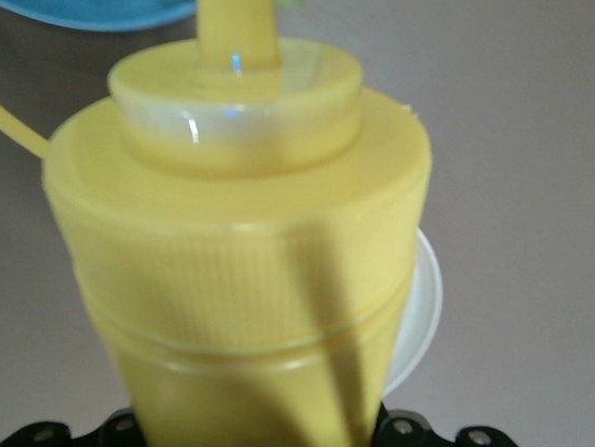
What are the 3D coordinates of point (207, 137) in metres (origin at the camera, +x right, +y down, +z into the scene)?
(-0.026, -0.025, 0.123)

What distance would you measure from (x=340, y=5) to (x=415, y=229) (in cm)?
14.8

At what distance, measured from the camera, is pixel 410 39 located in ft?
0.814

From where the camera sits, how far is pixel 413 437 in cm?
10.5

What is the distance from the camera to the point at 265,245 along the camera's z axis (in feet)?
0.290

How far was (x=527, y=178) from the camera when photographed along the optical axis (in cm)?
29.8

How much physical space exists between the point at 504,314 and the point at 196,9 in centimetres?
32.3

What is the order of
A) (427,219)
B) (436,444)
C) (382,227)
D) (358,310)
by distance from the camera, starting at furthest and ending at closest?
1. (427,219)
2. (382,227)
3. (358,310)
4. (436,444)

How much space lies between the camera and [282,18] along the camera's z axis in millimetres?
233

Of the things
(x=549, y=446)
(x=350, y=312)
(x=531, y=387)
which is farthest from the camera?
(x=549, y=446)

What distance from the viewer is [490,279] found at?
0.328m

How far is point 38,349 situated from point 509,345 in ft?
1.235

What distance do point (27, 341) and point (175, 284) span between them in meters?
0.261

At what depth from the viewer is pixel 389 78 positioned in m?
0.255

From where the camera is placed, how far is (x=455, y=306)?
332 millimetres

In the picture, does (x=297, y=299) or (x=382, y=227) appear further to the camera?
(x=382, y=227)

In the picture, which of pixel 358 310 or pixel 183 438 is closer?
pixel 183 438

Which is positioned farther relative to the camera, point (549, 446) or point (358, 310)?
point (549, 446)

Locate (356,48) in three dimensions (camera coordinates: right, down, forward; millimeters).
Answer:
(35, -103, 245)

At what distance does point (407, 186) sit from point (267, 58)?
127mm

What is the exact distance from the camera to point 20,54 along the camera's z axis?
21.9 centimetres

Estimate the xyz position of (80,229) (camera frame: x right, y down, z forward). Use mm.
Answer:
(-47, 1, 89)

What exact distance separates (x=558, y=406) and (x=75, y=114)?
0.493 metres
